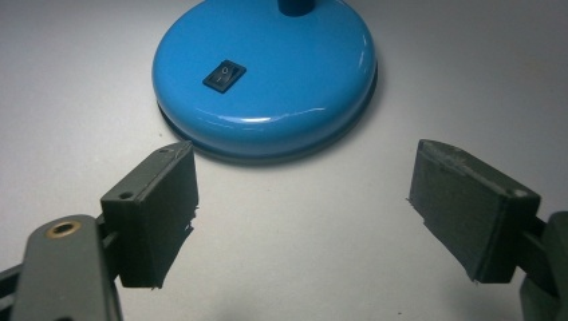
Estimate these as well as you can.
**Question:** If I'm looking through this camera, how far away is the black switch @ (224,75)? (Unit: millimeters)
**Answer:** Close to 162 mm.

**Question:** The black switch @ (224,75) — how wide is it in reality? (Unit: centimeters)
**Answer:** Close to 2.0 cm.

